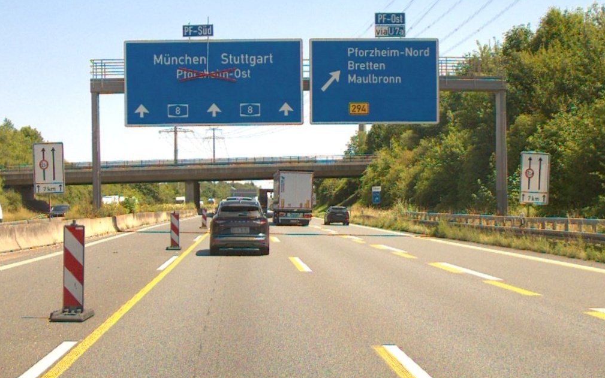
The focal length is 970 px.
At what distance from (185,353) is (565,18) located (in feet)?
201

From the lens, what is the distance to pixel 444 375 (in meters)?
8.94

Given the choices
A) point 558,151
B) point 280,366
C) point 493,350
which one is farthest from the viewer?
point 558,151

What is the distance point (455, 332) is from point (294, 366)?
3.52 meters

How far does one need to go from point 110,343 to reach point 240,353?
1.58 meters

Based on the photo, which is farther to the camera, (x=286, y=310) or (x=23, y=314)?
(x=286, y=310)

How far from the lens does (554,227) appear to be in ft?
136

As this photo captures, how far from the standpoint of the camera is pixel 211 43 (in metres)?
50.4

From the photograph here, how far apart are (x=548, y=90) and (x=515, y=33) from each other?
37.4 ft

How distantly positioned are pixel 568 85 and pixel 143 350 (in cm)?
5055

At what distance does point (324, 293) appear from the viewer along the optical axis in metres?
16.9

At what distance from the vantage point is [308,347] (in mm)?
10639

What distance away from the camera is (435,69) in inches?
2014

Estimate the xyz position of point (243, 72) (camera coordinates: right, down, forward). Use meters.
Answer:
(-3.11, -5.77, 50.45)

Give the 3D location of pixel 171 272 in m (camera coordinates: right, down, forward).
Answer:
(-2.96, 1.82, 21.85)

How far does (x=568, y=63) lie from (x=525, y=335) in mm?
47595

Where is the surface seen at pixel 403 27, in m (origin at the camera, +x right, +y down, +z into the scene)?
(5.29, -8.06, 51.15)

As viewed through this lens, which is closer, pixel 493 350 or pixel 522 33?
pixel 493 350

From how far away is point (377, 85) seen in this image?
5096 cm

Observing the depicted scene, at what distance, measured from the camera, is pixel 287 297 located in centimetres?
1622

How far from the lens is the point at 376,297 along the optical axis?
16.6m

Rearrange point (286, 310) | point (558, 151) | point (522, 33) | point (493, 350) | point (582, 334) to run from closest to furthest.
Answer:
point (493, 350), point (582, 334), point (286, 310), point (558, 151), point (522, 33)
